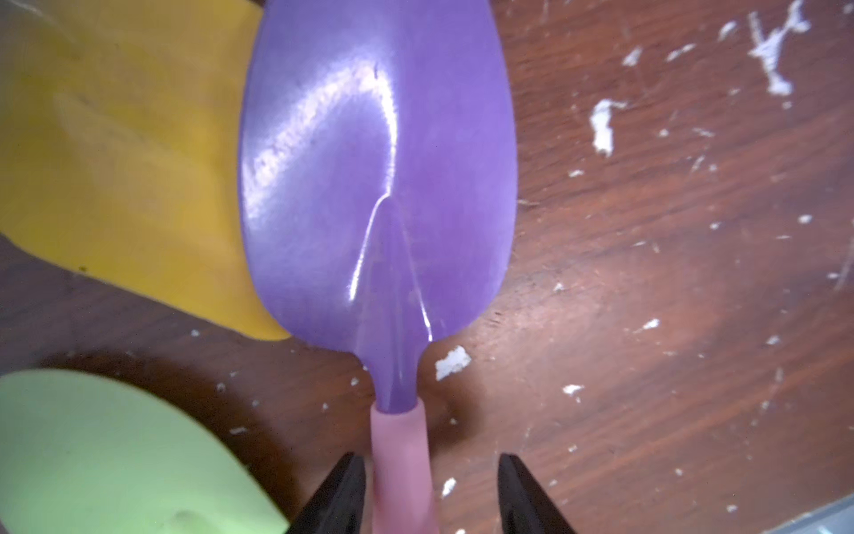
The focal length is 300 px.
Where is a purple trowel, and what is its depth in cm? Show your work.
Position in the image: (379, 185)
Opposite edges: (249, 267), (506, 267)
Span in the image = 506 - 249 = 257 px
Actual span ≈ 6.8 cm
Depth = focal length * actual span / span in the image = 300 * 6.8 / 257 = 7.9 cm
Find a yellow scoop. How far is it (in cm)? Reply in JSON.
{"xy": [125, 161], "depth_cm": 7.3}
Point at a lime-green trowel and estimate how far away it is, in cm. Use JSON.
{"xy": [92, 452], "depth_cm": 9.0}
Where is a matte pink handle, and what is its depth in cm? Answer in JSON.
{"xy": [399, 461], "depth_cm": 8.9}
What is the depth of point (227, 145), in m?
0.075
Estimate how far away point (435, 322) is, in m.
0.085
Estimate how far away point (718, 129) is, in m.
0.097
